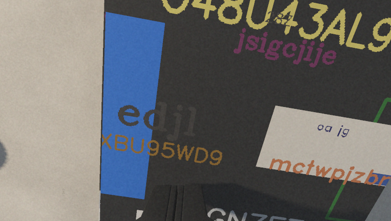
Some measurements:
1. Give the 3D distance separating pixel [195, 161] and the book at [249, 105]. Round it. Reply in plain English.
About 4 centimeters.
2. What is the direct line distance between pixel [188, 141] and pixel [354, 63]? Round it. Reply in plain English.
Around 7 centimeters, point to point.
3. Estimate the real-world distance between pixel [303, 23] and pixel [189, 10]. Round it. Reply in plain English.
It comes to 4 centimeters.
